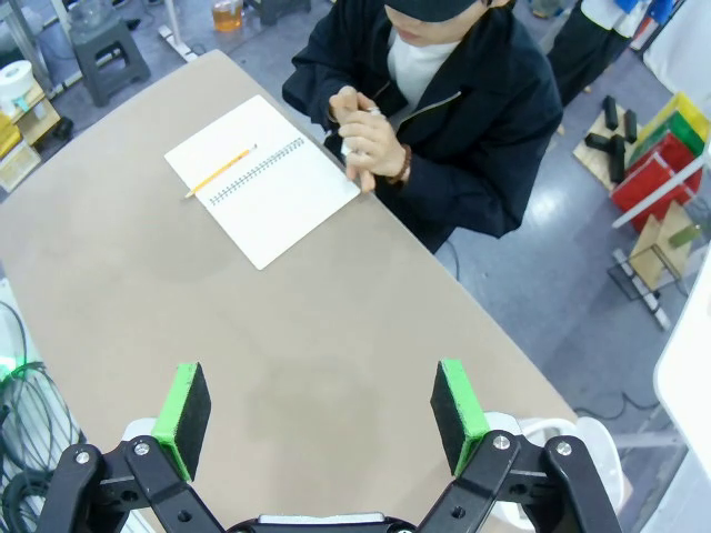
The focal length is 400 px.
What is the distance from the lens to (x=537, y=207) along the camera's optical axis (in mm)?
1743

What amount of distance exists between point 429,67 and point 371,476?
62.5 cm

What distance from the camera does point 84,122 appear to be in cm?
159.3

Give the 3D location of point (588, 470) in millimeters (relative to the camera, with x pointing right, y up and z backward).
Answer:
(56, -47, -78)

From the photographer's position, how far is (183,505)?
0.231 feet

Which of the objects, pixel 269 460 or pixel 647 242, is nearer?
pixel 269 460

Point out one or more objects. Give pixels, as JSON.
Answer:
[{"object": "paper", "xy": [346, 148]}]

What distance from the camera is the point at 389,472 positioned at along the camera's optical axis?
0.514 m

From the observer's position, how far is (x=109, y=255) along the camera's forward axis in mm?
566

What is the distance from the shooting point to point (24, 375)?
23.52 inches

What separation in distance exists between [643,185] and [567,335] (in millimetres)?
867

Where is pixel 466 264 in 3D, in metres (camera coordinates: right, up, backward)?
(0.448, 0.050, -1.606)

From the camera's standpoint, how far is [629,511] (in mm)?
1307

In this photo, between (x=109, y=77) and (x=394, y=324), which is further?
(x=109, y=77)

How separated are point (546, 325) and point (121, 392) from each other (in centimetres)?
156.2

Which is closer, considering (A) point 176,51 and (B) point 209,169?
(B) point 209,169

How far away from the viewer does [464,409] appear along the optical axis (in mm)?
110

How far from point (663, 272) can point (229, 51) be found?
2.431 metres
